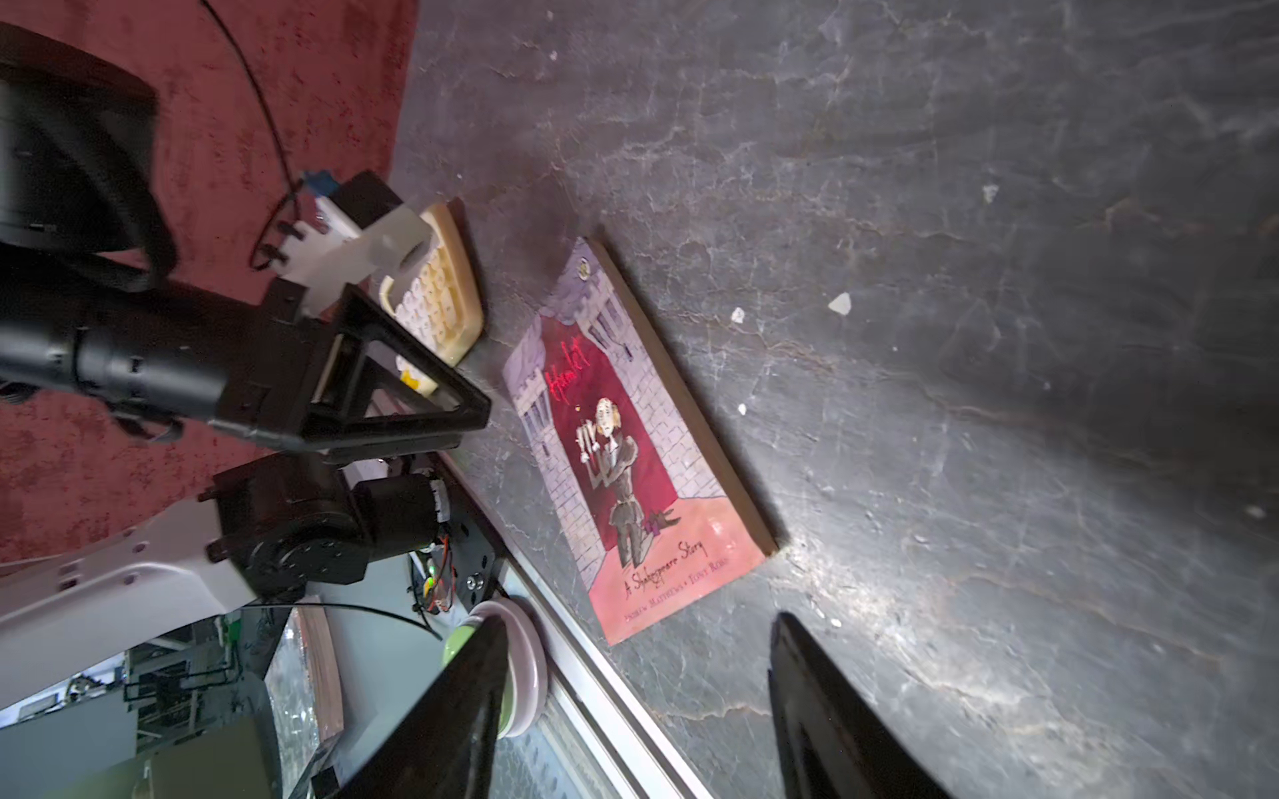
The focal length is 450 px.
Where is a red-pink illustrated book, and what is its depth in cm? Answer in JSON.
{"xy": [659, 517], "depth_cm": 24.5}
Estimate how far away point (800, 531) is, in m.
0.204
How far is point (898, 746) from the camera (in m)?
0.062
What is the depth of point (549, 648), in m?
0.317
